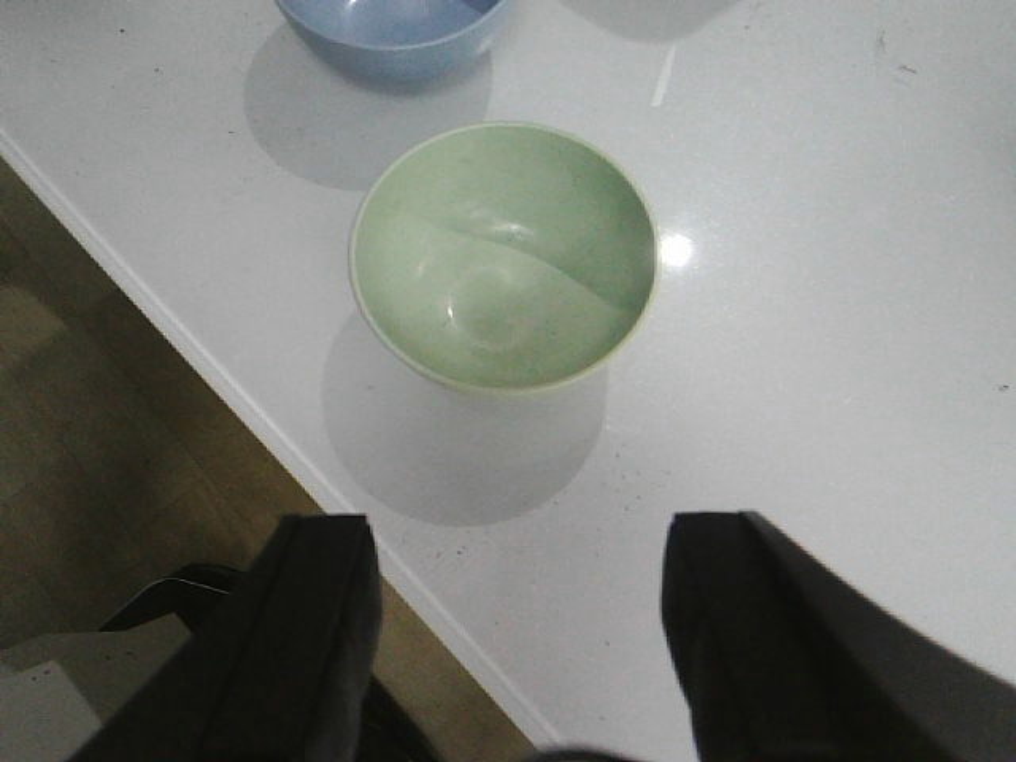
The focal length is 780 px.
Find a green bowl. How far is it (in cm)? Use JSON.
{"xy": [502, 254], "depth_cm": 38.1}
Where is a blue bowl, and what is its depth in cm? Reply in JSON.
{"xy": [442, 43], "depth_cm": 38.0}
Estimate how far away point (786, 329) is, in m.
0.388
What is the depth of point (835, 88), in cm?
44.5
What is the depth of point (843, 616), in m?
0.084
